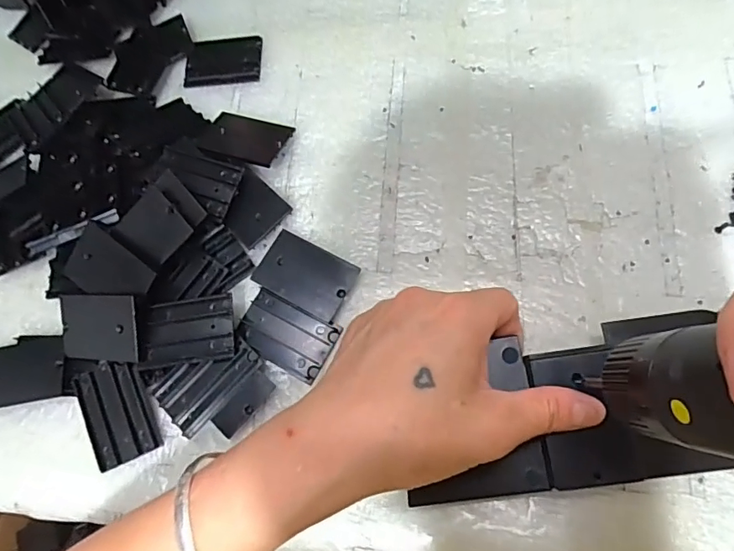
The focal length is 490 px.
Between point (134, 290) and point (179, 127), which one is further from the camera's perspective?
point (179, 127)

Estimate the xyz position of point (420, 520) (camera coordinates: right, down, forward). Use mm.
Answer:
(26, 119, 238)

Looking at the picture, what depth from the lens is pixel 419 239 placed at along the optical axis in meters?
0.28

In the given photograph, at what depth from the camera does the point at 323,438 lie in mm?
178

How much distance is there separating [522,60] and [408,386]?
23.6 cm

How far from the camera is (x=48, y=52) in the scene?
366mm

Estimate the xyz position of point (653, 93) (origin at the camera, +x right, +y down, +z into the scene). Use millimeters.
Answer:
(174, -110, 291)

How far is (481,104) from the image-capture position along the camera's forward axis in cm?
30.5

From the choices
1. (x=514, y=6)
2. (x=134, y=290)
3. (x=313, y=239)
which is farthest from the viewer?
(x=514, y=6)

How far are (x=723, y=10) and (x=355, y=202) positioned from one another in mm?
262

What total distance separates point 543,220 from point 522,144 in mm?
51

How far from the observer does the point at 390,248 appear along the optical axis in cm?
28.7

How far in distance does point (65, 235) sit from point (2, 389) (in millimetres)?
96

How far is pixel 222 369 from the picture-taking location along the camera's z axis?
266 millimetres

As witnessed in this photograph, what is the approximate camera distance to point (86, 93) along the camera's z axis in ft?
1.09

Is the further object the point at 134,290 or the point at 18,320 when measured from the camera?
the point at 18,320

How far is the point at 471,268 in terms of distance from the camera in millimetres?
275

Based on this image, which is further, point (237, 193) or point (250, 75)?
point (250, 75)

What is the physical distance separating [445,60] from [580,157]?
0.11 m

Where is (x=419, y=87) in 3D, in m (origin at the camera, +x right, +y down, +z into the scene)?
(0.035, -0.122, 0.317)

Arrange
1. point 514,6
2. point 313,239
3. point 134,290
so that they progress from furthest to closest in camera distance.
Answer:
1. point 514,6
2. point 313,239
3. point 134,290

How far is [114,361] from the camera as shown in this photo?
0.900ft

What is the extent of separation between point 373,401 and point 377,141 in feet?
0.60
